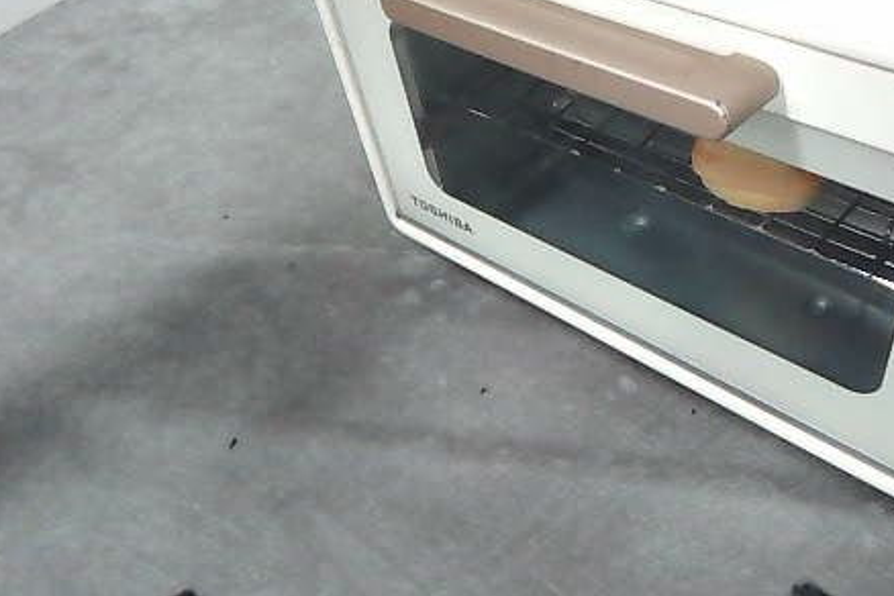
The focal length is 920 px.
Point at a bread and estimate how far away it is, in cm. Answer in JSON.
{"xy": [746, 176], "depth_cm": 33.1}
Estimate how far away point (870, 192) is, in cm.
26.3
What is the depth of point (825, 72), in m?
0.245
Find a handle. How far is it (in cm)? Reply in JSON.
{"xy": [699, 92], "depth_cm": 25.0}
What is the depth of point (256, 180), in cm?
57.4
